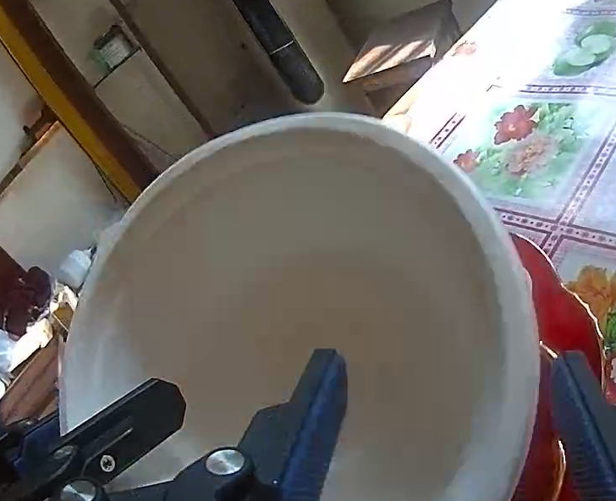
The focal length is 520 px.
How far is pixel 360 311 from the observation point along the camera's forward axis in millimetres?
167

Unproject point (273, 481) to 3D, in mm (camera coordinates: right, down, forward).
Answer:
(-7, 37, 79)

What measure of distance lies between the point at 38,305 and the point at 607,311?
75.10 inches

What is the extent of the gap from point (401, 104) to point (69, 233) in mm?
1801

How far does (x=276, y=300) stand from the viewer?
18.0 centimetres

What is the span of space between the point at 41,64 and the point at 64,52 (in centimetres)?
9.6

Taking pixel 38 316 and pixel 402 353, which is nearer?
pixel 402 353

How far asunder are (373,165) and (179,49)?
77.17 inches

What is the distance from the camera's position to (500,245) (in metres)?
0.11

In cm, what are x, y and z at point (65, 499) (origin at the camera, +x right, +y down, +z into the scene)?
(-4.5, 4.2, 7.7)

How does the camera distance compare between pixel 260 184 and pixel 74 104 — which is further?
pixel 74 104

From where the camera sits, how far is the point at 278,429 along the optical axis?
9.3 centimetres

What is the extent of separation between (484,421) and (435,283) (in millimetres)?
53

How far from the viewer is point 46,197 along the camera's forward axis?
1.81 m

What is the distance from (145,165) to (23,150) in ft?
1.67

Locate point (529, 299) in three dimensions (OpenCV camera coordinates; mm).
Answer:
(48, 11, 106)

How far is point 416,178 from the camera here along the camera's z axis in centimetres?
13.7

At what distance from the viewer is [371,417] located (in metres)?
0.16

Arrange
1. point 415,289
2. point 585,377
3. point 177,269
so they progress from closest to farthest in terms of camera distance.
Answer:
point 585,377 → point 415,289 → point 177,269

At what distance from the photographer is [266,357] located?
18.3 cm

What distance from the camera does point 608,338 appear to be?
0.19m

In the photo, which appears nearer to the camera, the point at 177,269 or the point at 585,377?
the point at 585,377

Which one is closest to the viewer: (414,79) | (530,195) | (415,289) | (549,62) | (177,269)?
(415,289)
